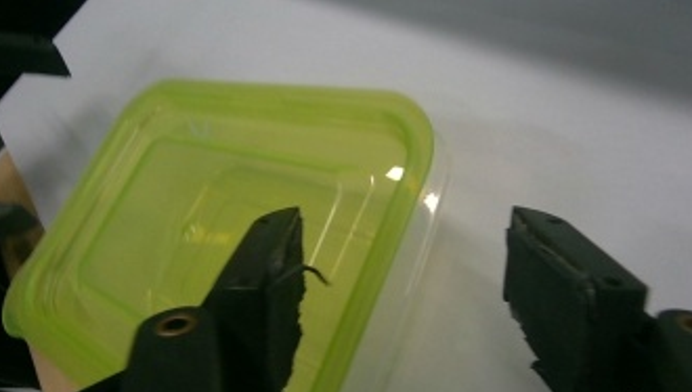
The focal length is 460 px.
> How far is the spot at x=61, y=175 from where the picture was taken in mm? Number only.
311
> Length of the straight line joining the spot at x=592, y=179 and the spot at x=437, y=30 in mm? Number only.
99
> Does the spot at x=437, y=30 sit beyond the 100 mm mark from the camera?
Yes.
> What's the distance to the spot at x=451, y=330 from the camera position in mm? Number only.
142
